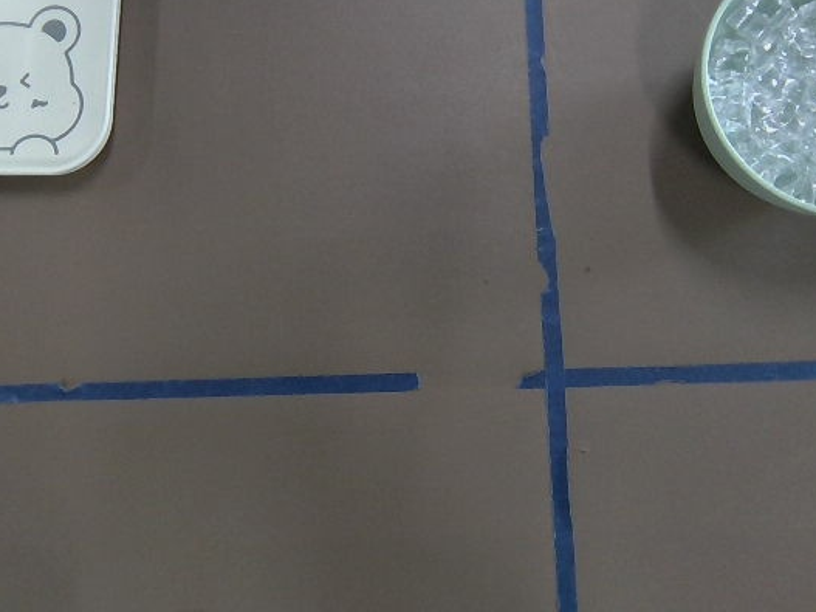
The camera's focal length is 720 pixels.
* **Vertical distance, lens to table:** 39 centimetres
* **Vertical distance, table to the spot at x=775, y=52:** 4 centimetres
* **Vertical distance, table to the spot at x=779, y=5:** 4 centimetres
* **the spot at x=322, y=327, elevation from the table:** 0 centimetres
